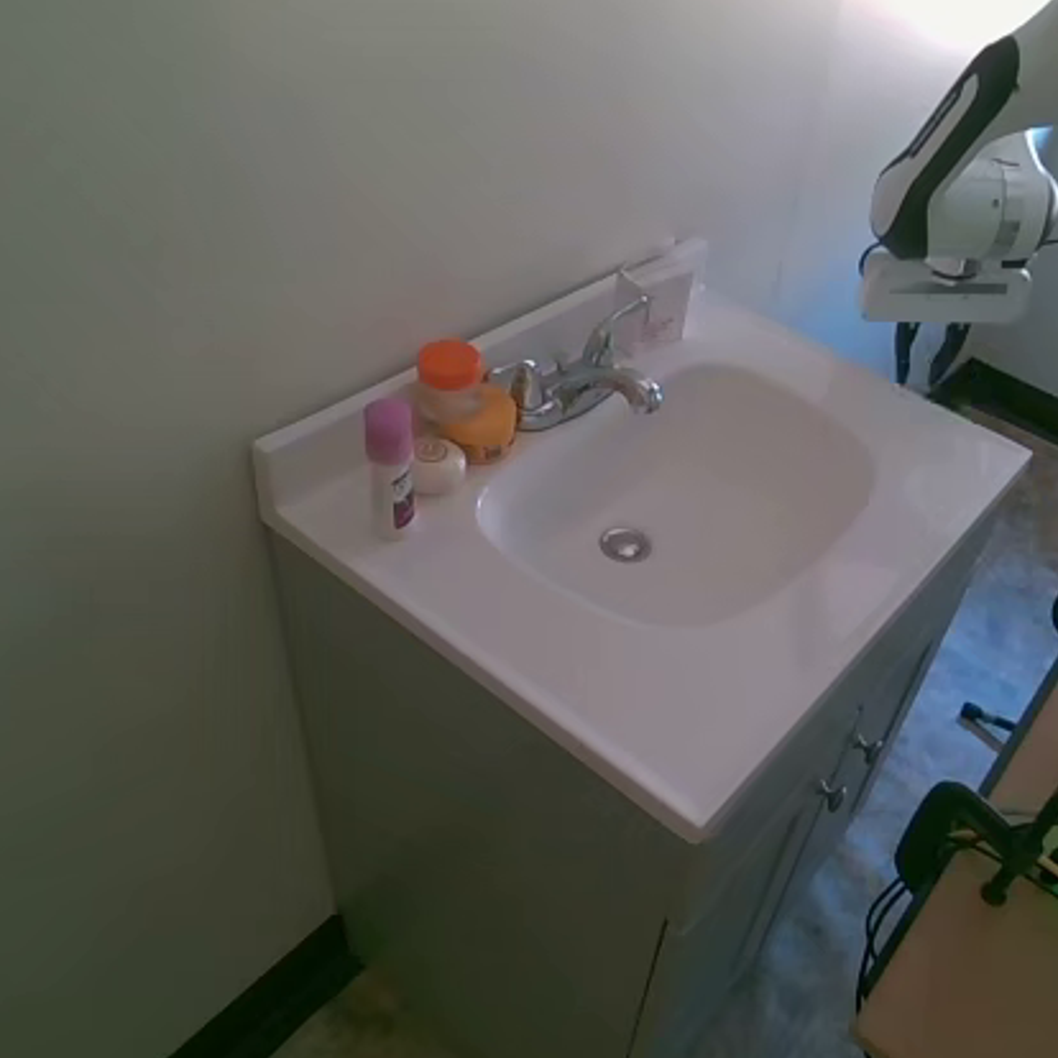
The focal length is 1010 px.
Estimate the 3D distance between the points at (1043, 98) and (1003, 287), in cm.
36.7
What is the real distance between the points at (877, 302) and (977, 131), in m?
0.317
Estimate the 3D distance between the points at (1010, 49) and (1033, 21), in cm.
2.6
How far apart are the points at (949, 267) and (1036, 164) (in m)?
0.151
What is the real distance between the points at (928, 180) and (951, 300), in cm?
26.7
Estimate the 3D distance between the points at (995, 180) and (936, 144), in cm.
9.8
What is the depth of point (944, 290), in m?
1.153
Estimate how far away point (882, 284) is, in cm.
114.1
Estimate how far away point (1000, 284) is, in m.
1.152
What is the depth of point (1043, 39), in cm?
78.6
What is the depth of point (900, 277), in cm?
113.5
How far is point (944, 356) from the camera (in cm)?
122.2
